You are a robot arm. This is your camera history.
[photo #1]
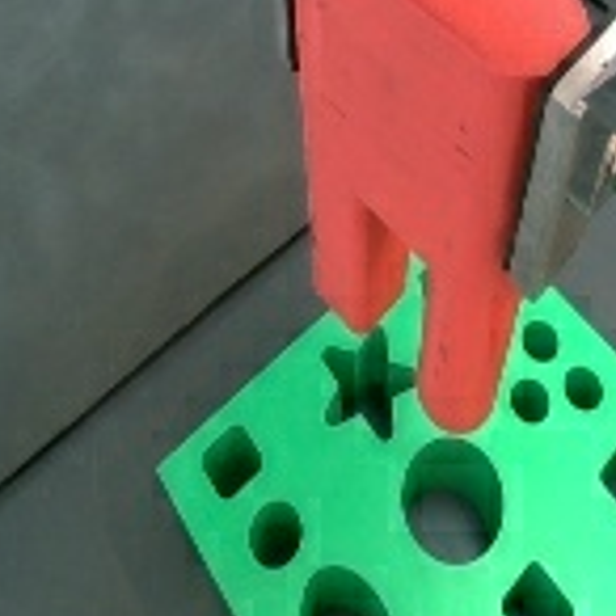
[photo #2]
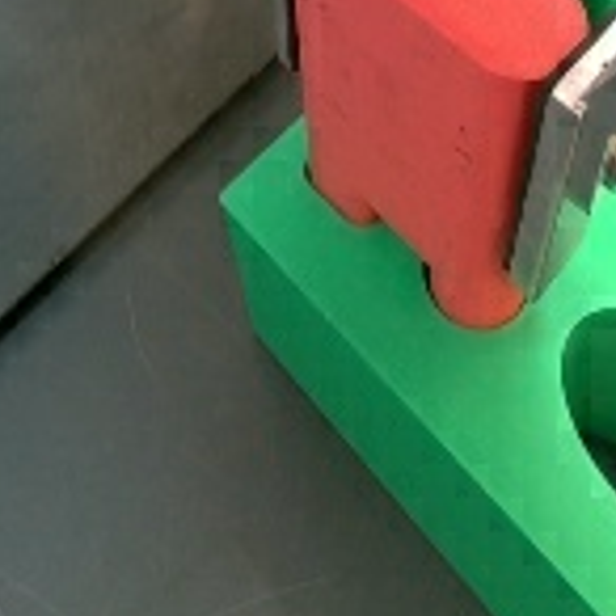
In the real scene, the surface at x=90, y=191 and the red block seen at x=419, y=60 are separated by 14.9 cm, point to point.
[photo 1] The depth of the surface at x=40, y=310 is 41.4 cm.
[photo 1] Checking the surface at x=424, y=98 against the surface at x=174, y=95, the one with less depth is the surface at x=424, y=98.
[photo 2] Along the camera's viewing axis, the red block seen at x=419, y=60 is 12.5 cm out.
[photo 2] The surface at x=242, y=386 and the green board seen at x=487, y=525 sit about 9.3 cm from each other.
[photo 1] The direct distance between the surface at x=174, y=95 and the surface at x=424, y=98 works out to 33.7 cm.
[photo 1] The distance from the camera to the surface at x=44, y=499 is 41.5 cm.
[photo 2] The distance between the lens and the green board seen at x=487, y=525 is 14.5 cm.
